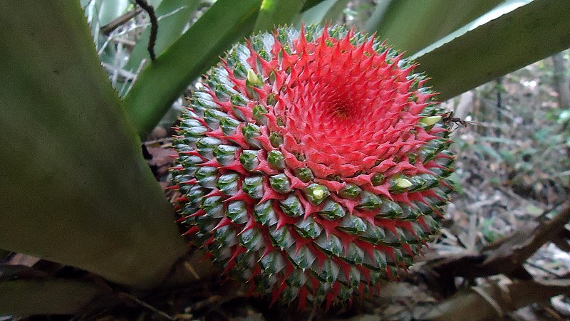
- Looking at this photo, what's the depth of the red center of inflorescence? Use a full sentence.
- From the look of it, the red center of inflorescence is 265 millimetres from the camera.
- Nearer to camera: the spot at column 67, row 8, or the spot at column 284, row 72? Use a full sentence.
- Measured from the camera, the closer of the spot at column 67, row 8 and the spot at column 284, row 72 is the spot at column 67, row 8.
- The spot at column 3, row 79 or the spot at column 363, row 141, which one's closer? Use a full sentence.
- Of the spot at column 363, row 141 and the spot at column 3, row 79, the lower depth value goes to the spot at column 3, row 79.
- Estimate, in the real 3D scene, the distance from the red center of inflorescence @ column 346, row 107 to the spot at column 3, row 79. Use a full sentence.
- The distance from the red center of inflorescence @ column 346, row 107 to the spot at column 3, row 79 is 147 millimetres.
- How much distance lies between the spot at column 363, row 141 and the spot at column 284, row 72, point to point? Use a full sentence.
- The real-world distance between the spot at column 363, row 141 and the spot at column 284, row 72 is approximately 51 millimetres.
